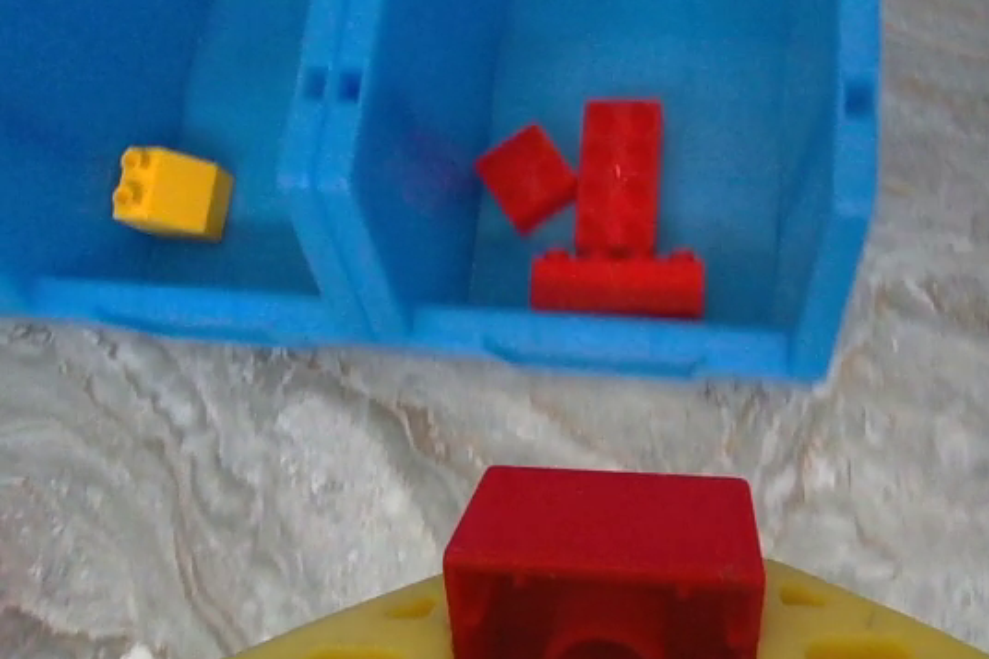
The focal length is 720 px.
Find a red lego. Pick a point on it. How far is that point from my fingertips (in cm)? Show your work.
Where the fingertips would meet: at (601, 606), depth ≈ 9.3 cm
Red lego: at (604, 591), depth ≈ 6.7 cm
Forward = object depth - fingertip depth = 6.7 - 9.3 = -2.6 cm
Right of the fingertips ≈ 0.0 cm
Down from the fingertips ≈ -1.1 cm
Total distance = sqrt(forward^2 + right^2 + down^2) = sqrt((-2.6)^2 + 0.0^2 + (-1.1)^2) = 2.8 cm
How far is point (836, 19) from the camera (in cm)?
19.6
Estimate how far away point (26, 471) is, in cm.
31.9
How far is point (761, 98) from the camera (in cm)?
30.5
